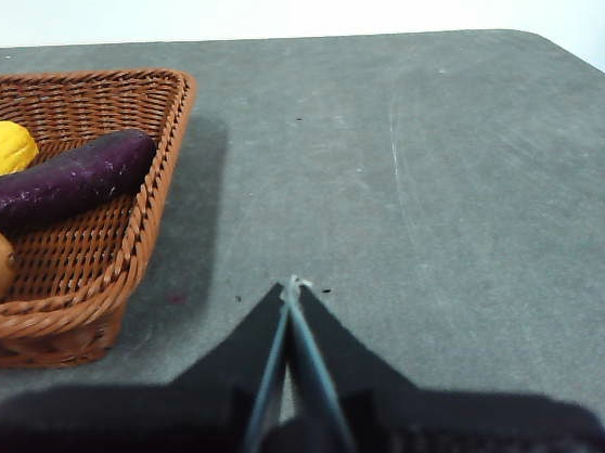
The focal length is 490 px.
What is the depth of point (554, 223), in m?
0.348
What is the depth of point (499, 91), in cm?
54.4
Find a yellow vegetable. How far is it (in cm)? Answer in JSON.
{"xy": [0, 149], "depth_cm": 34.2}
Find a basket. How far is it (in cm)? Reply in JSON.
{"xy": [82, 264], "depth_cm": 30.4}
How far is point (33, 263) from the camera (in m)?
0.304
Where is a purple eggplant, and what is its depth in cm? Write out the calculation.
Location: (82, 178)
Endpoints: (43, 162), (65, 217)
Size in pixels = sqrt((65 - 43)^2 + (217 - 162)^2) = 59 px
Real size ≈ 3.8 cm
Distance = focal length * real size / size in pixels = 490 * 3.8 / 59 = 31.6 cm
